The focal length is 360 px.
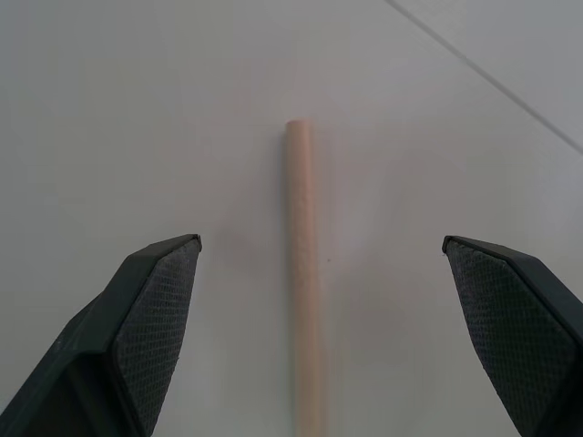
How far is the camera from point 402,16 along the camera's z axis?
14.4cm

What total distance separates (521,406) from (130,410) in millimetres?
71

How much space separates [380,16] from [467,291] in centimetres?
11.4

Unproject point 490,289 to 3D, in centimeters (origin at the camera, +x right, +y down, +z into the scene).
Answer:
(4.4, 1.5, 7.8)

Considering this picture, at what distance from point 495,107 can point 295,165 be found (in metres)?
0.08

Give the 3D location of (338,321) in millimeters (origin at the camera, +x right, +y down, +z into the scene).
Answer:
(16, 34, 121)

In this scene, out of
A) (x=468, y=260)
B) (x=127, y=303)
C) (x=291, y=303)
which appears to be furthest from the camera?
(x=291, y=303)

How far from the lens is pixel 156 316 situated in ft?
0.23

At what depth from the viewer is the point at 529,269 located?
0.231ft

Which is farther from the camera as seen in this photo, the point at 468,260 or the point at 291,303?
the point at 291,303

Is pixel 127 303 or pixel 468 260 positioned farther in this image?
pixel 468 260

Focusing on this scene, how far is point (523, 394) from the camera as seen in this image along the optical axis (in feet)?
0.22

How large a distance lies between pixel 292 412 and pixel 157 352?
0.216 feet

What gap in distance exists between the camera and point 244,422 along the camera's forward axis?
0.11 meters

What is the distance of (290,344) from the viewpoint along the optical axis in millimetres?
119

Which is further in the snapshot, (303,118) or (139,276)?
(303,118)

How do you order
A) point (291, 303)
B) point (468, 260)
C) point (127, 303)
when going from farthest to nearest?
point (291, 303), point (468, 260), point (127, 303)

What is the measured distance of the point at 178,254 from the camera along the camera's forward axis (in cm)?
8.5

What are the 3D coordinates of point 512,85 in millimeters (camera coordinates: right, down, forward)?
(88, -54, 141)

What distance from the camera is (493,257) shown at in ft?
0.26

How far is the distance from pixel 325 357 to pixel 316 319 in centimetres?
1.3

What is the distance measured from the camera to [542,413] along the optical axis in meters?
0.06
